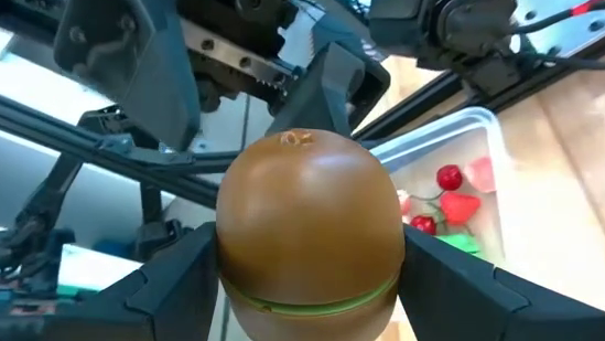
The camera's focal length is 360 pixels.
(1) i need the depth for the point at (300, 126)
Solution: From where the picture was taken, the point at (300, 126) is about 15.6 cm away.
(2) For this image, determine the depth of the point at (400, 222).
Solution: The distance between the camera and the point at (400, 222) comes out to 9.0 cm.
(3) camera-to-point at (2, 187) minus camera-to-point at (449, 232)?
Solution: The distance from the camera to the point at (2, 187) exceeds that to the point at (449, 232) by 228.0 cm.
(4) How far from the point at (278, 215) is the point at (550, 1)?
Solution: The direct distance between the point at (550, 1) and the point at (278, 215) works out to 37.3 cm.
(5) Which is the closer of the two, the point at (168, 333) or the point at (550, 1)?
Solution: In the comparison between the point at (168, 333) and the point at (550, 1), the closer to the camera is the point at (168, 333).
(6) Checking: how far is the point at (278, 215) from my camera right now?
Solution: Looking through the camera, the point at (278, 215) is about 8.0 cm away.
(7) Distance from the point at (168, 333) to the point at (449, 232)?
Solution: Going straight from the point at (449, 232) to the point at (168, 333) covers 32.7 cm.
